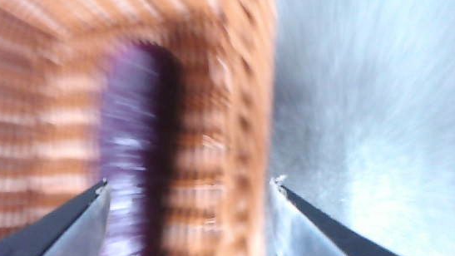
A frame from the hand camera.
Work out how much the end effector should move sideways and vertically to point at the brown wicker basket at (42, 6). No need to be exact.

left 9 centimetres, then up 5 centimetres

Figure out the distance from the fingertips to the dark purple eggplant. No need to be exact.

6 centimetres

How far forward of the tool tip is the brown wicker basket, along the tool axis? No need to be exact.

13 centimetres

